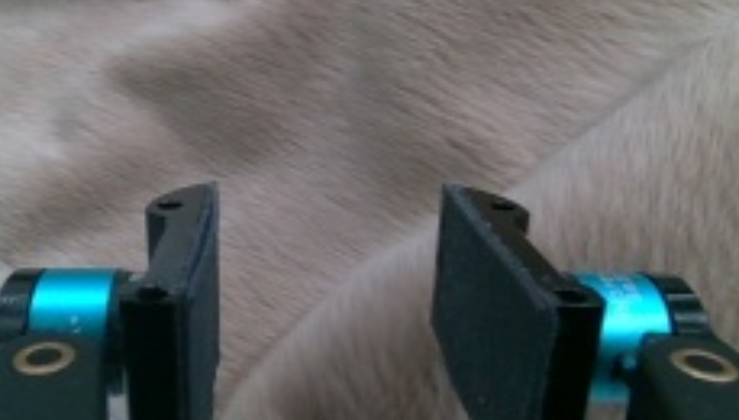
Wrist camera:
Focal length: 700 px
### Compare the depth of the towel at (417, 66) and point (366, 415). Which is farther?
towel at (417, 66)

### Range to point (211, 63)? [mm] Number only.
207

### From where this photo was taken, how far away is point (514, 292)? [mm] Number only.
83

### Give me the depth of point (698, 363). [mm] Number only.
76

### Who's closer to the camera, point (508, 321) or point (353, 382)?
point (508, 321)

